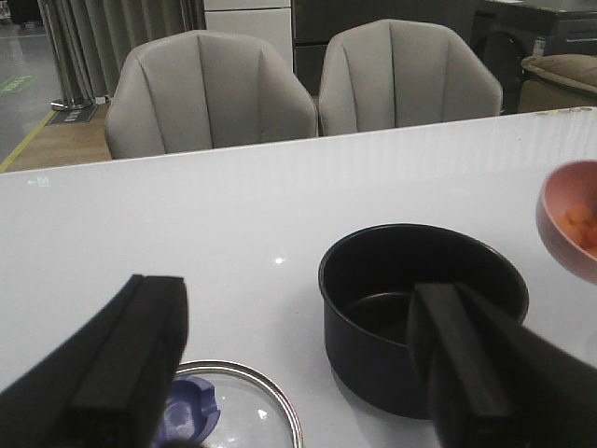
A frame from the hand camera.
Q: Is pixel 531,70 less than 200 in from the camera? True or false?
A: true
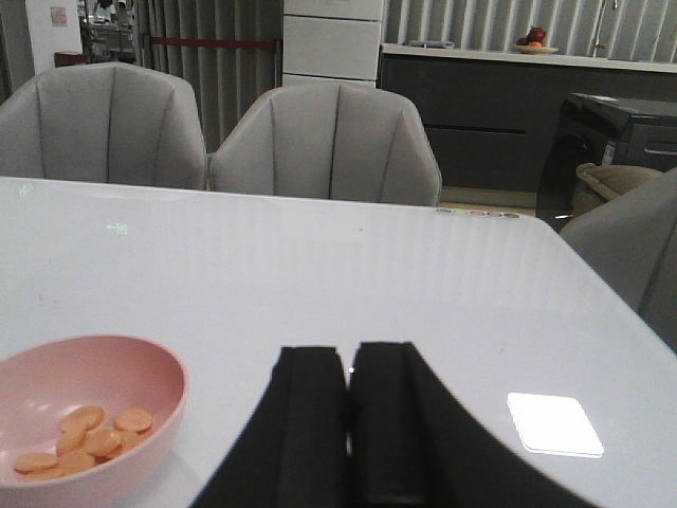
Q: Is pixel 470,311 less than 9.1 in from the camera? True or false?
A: false
